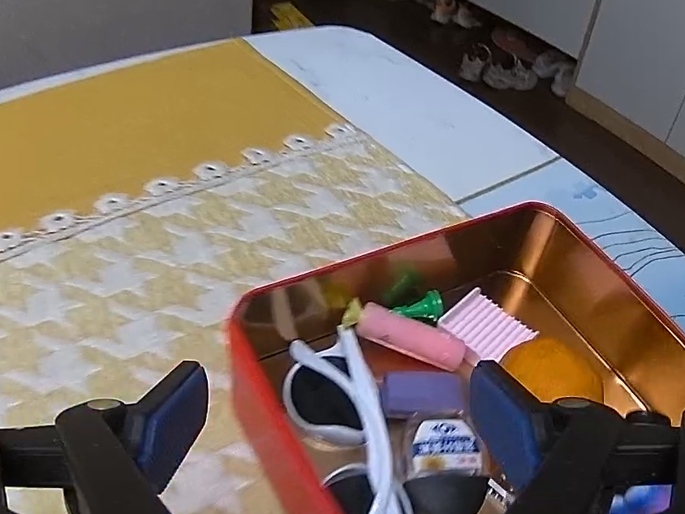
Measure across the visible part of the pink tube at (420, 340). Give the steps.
Physical size ≈ 5.2 cm
Edge pixels: (361, 317), (462, 357)
Size in pixels = √((462 − 361)² + (357 − 317)²) = 109 px
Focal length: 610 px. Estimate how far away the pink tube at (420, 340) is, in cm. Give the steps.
Distance from the camera = focal length × physical size / size in pixels = 610 × 5.2 / 109 = 29.1 cm
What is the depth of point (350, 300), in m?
0.282
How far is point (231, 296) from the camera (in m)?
0.319
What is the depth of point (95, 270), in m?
0.321
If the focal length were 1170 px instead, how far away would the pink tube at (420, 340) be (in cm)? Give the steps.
Distance from the camera = focal length × physical size / size in pixels = 1170 × 5.2 / 109 = 55.8 cm
